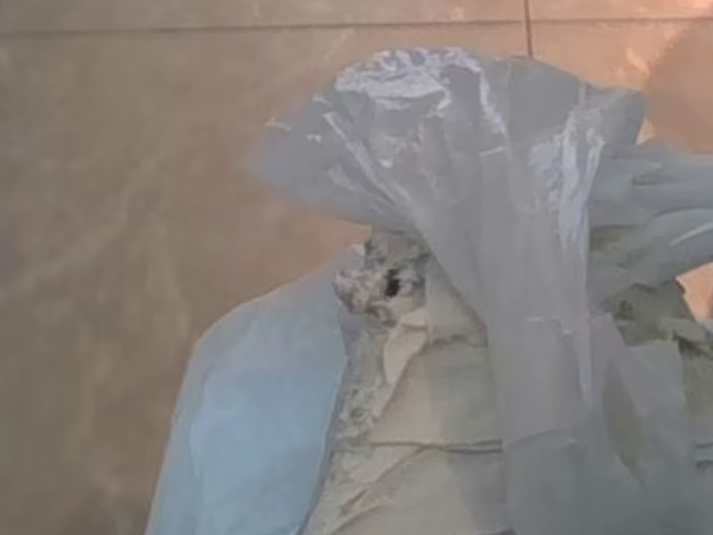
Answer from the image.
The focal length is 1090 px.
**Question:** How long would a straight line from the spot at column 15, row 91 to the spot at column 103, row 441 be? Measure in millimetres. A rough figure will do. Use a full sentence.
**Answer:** In the real scene, the spot at column 15, row 91 and the spot at column 103, row 441 are separated by 475 mm, point to point.

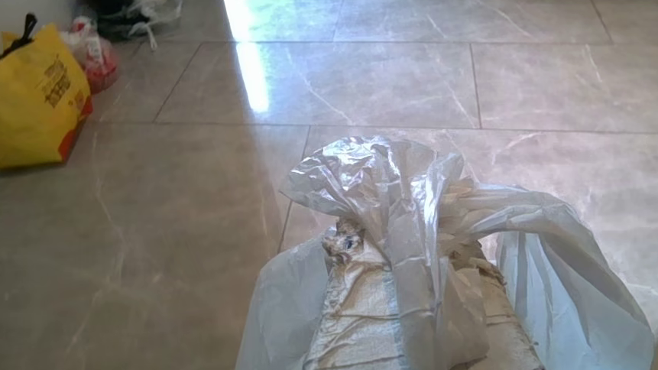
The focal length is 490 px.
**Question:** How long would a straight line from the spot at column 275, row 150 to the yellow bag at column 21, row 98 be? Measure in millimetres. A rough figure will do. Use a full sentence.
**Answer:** In the real scene, the spot at column 275, row 150 and the yellow bag at column 21, row 98 are separated by 554 mm, point to point.

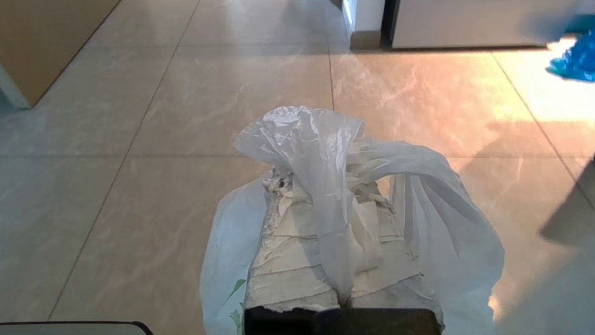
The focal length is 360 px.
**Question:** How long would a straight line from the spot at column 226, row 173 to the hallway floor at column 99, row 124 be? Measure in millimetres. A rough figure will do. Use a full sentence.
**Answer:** In the real scene, the spot at column 226, row 173 and the hallway floor at column 99, row 124 are separated by 497 mm, point to point.

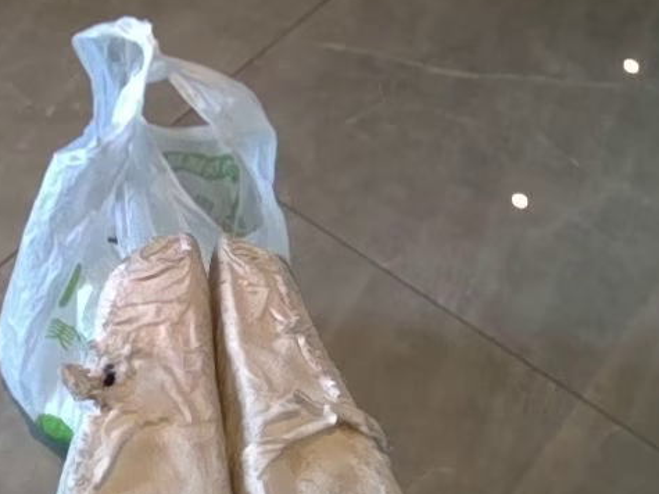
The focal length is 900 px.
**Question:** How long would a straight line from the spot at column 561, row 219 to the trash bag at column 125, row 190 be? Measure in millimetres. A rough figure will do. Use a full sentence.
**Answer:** In the real scene, the spot at column 561, row 219 and the trash bag at column 125, row 190 are separated by 594 mm, point to point.

